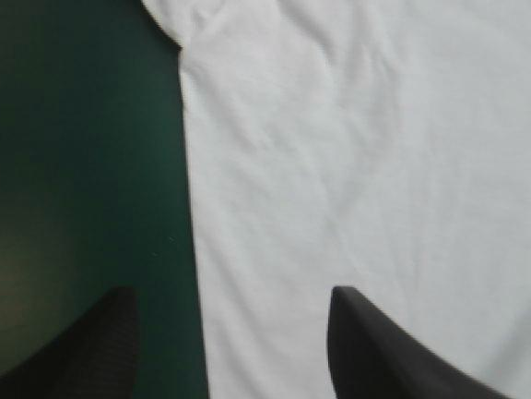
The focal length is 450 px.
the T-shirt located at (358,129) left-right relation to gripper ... Right
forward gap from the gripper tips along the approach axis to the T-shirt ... 17.6 centimeters
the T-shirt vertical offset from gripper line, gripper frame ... Up 1.2 centimeters
